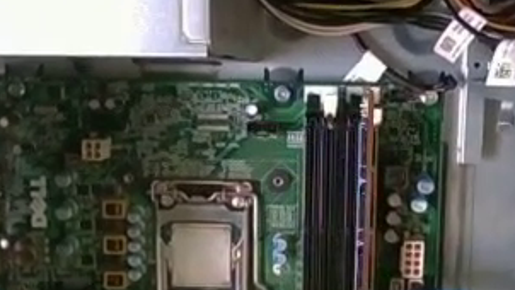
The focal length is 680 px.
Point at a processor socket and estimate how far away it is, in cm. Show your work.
Position in the image: (207, 226)
Opposite edges: (156, 246), (254, 246)
Size in pixels = 254 - 156 = 98 px
True size ~ 4.9 cm
Distance = focal length * true size / size in pixels = 680 * 4.9 / 98 = 34.0 cm
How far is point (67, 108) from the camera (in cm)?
33.5
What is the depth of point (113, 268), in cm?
34.4
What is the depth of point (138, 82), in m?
0.33
